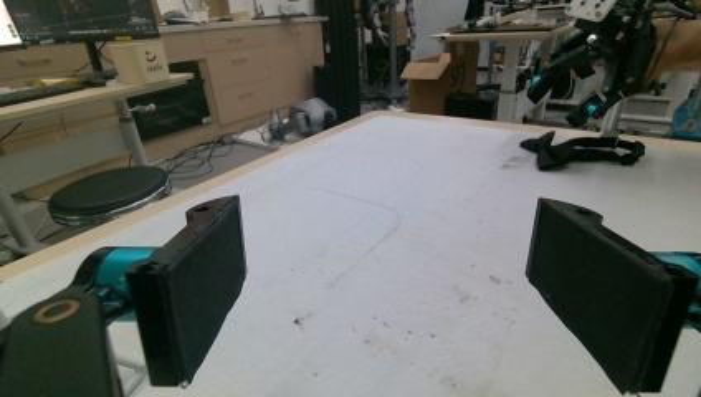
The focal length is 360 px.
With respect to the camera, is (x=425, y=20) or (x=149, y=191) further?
(x=425, y=20)

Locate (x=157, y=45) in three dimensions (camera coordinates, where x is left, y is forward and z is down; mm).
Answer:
(762, 1408, -602)

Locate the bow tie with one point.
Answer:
(579, 151)

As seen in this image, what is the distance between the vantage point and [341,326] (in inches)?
9.25

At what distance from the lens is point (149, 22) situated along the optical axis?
1698mm

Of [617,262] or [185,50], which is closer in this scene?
[617,262]

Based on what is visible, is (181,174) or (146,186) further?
(181,174)

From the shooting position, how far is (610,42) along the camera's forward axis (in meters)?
0.40

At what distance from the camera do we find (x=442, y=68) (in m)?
2.23

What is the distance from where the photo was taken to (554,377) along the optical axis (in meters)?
0.19

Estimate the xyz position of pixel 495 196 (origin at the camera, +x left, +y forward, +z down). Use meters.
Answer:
(-0.154, 0.382, -0.002)

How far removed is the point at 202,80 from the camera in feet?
8.91

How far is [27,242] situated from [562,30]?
2.64 meters

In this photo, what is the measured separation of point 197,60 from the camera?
2639 millimetres

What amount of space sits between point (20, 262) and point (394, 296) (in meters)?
0.34

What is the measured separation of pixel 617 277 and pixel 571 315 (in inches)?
0.70

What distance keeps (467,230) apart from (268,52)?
3.17 meters

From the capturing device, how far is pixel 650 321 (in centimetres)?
6.0
